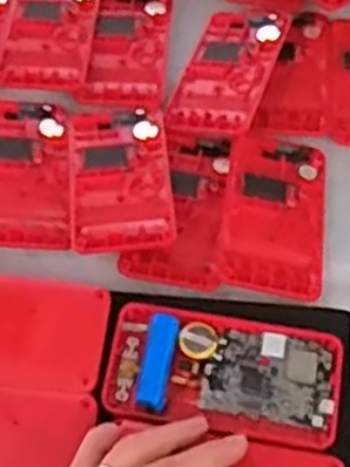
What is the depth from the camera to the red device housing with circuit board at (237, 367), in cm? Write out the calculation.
Edges: (109, 352), (341, 394)
True size across the line of sight: about 12.6 cm
Apparent size = sqrt((341 - 109)^2 + (394 - 352)^2) = 236 px
Focal length: about 870 px
Distance from the camera = focal length * true size / apparent size = 870 * 12.6 / 236 = 46.4 cm
